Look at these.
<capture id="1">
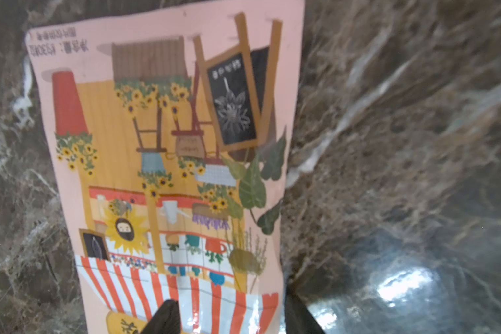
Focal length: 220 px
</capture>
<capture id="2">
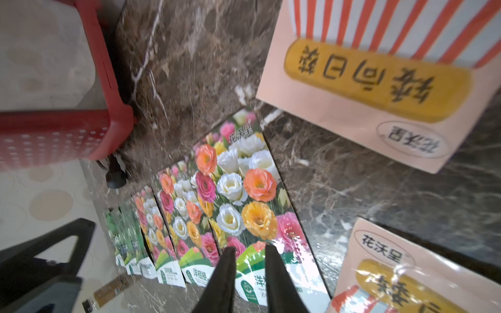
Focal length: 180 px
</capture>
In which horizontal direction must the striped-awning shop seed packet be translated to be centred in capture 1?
Right

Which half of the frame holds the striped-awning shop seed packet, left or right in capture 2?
Right

